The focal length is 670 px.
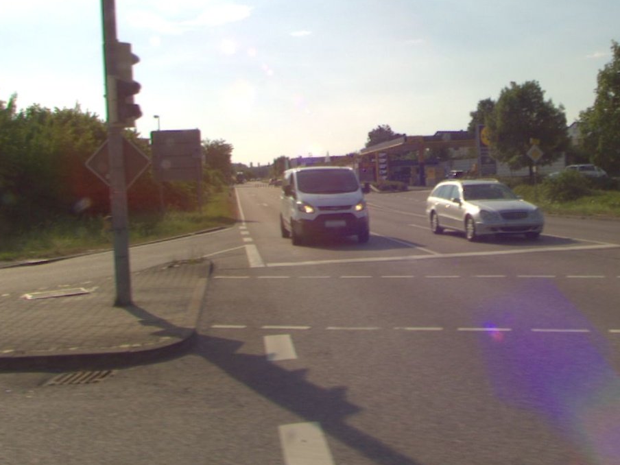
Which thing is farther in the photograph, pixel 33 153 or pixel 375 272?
pixel 33 153

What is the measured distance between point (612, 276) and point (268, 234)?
533 inches

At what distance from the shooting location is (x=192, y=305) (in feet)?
29.7

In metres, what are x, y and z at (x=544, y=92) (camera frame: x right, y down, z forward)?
(18.17, -10.43, 49.95)

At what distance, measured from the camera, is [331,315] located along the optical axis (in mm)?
7931

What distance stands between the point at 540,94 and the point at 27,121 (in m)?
35.3

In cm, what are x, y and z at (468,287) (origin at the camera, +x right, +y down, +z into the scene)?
(227, 76, 942)

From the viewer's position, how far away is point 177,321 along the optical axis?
313 inches

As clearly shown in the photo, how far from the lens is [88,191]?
97.4 feet

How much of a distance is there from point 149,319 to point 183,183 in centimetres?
3708

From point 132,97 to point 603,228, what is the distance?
51.3 ft

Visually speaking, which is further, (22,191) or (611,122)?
(611,122)

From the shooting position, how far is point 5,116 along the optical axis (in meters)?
26.1

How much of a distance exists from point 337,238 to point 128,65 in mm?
8423

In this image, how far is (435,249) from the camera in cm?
1496

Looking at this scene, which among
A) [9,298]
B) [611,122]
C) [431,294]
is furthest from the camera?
[611,122]

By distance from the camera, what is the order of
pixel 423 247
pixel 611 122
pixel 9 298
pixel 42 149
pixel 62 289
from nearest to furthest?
pixel 9 298 < pixel 62 289 < pixel 423 247 < pixel 42 149 < pixel 611 122

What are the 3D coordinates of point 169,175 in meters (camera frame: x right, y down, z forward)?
(-7.15, -2.86, 35.99)

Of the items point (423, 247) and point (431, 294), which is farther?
point (423, 247)

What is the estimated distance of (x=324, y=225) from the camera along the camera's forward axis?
16.5m

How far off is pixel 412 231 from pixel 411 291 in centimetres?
1191

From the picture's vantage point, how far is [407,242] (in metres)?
17.2

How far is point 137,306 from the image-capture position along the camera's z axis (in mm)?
9238
